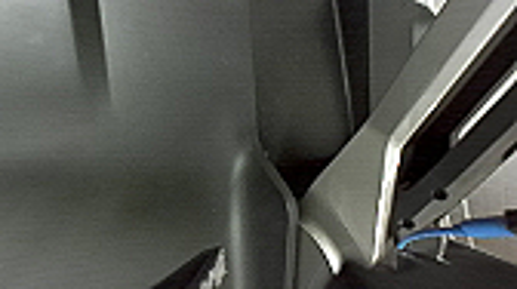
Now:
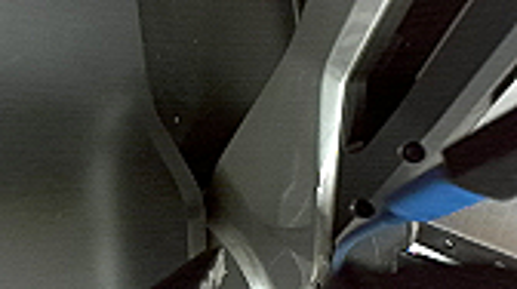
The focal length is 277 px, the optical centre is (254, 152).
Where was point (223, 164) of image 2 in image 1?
[312, 189]
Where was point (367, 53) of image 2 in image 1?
[417, 133]
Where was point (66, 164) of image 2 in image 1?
[218, 182]
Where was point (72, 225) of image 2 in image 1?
[216, 221]
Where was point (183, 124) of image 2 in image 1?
[273, 157]
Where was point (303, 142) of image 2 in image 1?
[371, 182]
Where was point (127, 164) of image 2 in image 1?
[251, 185]
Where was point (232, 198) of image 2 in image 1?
[318, 212]
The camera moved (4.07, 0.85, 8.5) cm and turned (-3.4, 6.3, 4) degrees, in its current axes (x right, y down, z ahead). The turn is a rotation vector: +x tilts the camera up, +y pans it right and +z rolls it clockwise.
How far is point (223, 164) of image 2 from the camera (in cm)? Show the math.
Match in image 1: (312, 189)
Lens distortion: small
Corrected for the turn = (312, 189) rotated by (3.4, -6.3, -4) degrees = (282, 169)
Disparity in x = 282 − 223 = 59 px
Pixels from centre = 282 − 254 = 28 px
Depth = (focal length × move right − pixels from centre × move ahead) ÷ disparity = (277 × 4.07 − 28 × 8.5) ÷ 59 = (1127.39 − 238) ÷ 59 = 889.39 ÷ 59 = 15.1 cm
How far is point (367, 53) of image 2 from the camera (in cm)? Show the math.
Match in image 1: (417, 133)
Lens distortion: small
Corrected for the turn = (417, 133) rotated by (3.4, -6.3, -4) degrees = (377, 108)
Disparity in y = 108 − 53 = 55 px
Pixels from centre = 108 − 152 = -44 px
Depth = (focal length × move down − pixels from centre × move ahead) ÷ disparity = (277 × 0.85 − (-44) × 8.5) ÷ 55 = (235.45 − (-374)) ÷ 55 = 609.45 ÷ 55 = 11.1 cm
